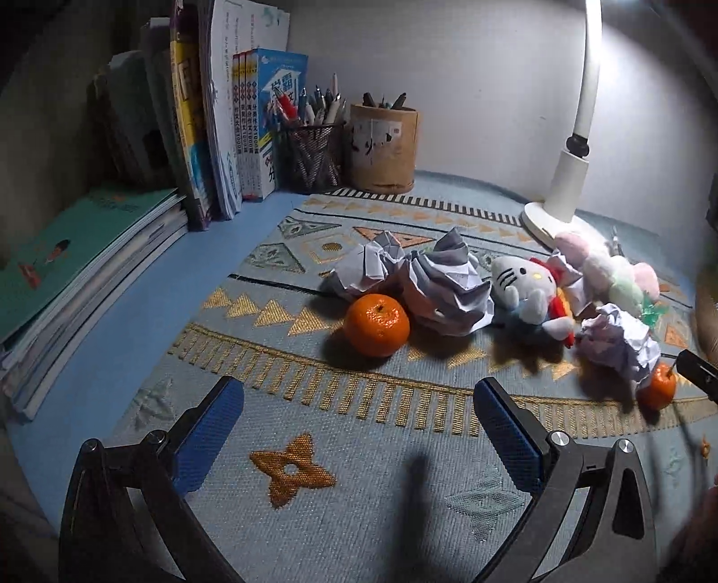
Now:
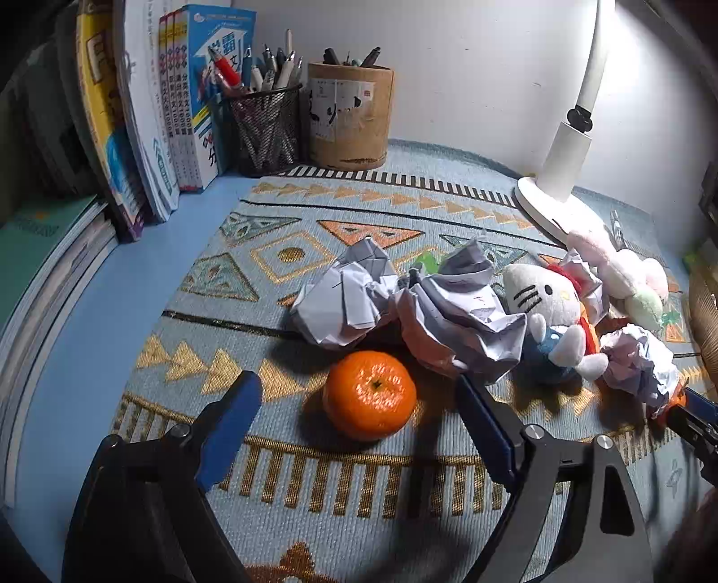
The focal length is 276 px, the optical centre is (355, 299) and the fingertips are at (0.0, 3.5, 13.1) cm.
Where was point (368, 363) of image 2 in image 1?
[376, 298]
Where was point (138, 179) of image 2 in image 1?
[212, 182]
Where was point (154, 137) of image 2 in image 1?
[227, 151]
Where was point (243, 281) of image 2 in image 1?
[294, 261]
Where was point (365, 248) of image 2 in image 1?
[384, 238]
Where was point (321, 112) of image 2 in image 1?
[360, 145]
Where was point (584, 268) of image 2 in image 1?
[560, 259]
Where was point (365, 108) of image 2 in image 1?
[394, 143]
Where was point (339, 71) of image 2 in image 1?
[375, 112]
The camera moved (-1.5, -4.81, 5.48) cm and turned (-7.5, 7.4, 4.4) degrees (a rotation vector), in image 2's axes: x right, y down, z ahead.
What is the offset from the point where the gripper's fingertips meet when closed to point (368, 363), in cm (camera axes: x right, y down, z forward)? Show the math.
Match in image 1: (376, 298)
Lens distortion: small
Corrected for the turn = (376, 298) rotated by (7.5, -7.4, -4.4) degrees = (339, 261)
Parallax in y = 261 − 363 = -102 px
Pixels from centre = 261 − 299 = -38 px
Depth = (focal length × move down − pixels from centre × move ahead) ÷ parallax = (276 × (-4.81) − (-38) × 5.48) ÷ (-102) = (-1327.56 − (-208.24)) ÷ (-102) = -1119.32 ÷ (-102) = 11.0 cm
Right of the camera = (x − centre x) × depth ÷ focal length = (368 − 355) × 11.0 ÷ 276 = 0.5 cm
Down from the camera = (y − centre y) × depth ÷ focal length = (363 − 299) × 11.0 ÷ 276 = 2.6 cm
From the fingertips = (right, down, depth) − fingertips = (0.5, 2.6, 11.0) − (0.0, 3.5, 13.1) = (0.5, -0.9, -2.1) cm
Between the fingers? maybe
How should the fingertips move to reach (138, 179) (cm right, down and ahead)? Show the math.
Match in image 1: (212, 182)
Lens distortion: too large to triangulate
Estimated depth ≈ 18.3 cm
Right of the camera ≈ -20.8 cm
Down from the camera ≈ -11.4 cm
From the fingertips = (right, down, depth) − fingertips = (-20.8, -11.4, 18.3) − (0.0, 3.5, 13.1) = (-20.8, -14.9, 5.2) cm
Between the fingers? no
